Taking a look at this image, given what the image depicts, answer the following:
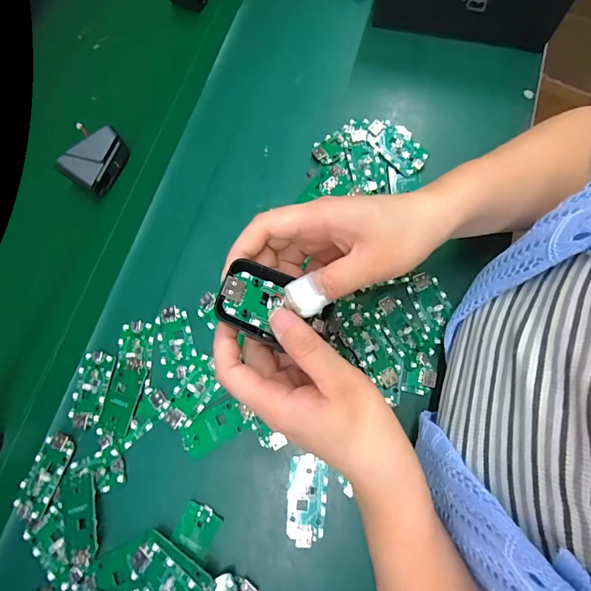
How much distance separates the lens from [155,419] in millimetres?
321

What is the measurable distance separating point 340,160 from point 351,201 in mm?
179

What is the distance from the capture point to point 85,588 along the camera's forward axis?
0.284 metres

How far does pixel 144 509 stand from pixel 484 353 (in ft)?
0.941

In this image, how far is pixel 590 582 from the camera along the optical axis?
15.2 centimetres

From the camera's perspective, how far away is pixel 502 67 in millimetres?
407

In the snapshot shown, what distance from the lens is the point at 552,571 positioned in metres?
0.159

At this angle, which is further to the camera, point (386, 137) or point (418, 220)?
point (386, 137)

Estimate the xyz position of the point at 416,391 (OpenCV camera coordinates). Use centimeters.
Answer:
(10.2, 8.1, 31.4)

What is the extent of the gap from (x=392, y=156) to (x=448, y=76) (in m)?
0.134

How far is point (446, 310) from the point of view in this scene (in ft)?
1.093

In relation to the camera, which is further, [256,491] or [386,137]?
[386,137]

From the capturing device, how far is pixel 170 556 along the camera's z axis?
0.282 meters

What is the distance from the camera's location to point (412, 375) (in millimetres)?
317

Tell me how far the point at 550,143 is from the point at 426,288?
0.141 m

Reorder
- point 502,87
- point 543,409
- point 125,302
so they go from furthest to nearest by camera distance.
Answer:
1. point 502,87
2. point 125,302
3. point 543,409

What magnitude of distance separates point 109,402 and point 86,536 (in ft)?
0.326

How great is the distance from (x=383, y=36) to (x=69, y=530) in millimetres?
571

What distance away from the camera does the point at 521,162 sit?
0.261 metres

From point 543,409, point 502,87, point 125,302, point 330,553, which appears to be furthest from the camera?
point 502,87

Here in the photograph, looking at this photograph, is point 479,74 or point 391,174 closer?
point 391,174

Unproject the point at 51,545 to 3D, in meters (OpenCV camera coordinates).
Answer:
(-0.194, 0.198, 0.295)

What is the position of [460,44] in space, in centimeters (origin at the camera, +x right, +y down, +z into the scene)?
(18.5, -28.2, 41.9)
